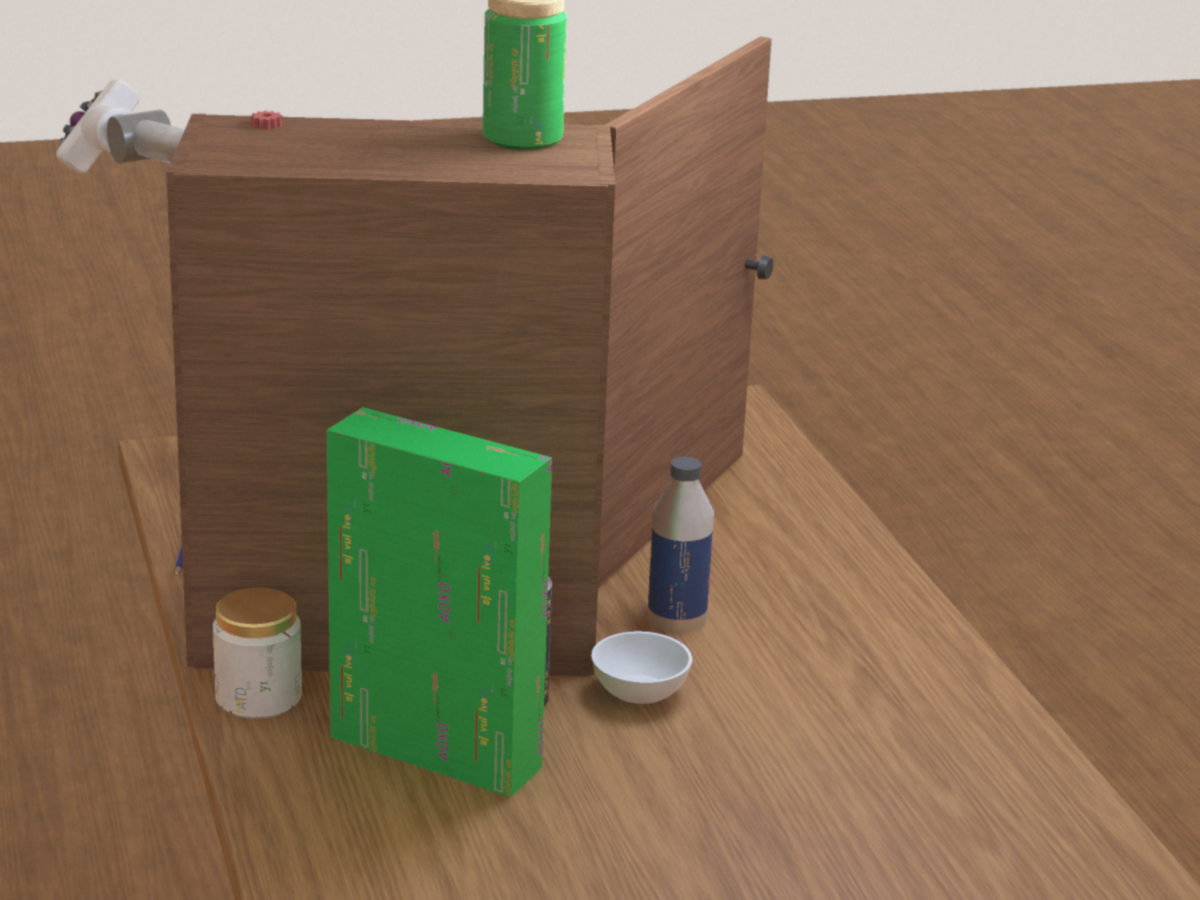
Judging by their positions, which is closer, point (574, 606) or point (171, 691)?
point (574, 606)

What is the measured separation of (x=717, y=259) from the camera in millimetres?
2556

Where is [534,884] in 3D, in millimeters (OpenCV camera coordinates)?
(-55, 365, 1993)

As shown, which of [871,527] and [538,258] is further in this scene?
[871,527]

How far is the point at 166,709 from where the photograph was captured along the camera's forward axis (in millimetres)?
3972

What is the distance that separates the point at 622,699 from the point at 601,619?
0.550ft

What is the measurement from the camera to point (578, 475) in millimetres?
2211

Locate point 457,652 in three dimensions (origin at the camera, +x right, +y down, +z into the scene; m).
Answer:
(-0.125, 0.177, 2.075)

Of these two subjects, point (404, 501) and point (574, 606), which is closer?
point (404, 501)

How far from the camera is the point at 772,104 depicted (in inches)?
284.99

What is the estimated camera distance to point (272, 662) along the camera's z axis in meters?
2.184

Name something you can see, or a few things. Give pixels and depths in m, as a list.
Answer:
- bottle (680, 552): 2.348 m

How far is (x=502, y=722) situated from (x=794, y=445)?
82.6 cm

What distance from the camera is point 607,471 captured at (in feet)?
7.917

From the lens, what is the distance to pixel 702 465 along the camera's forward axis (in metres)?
2.655

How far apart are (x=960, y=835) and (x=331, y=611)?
59.2cm

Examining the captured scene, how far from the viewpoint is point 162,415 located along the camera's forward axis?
5.030 metres

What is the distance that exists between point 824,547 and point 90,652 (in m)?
1.944
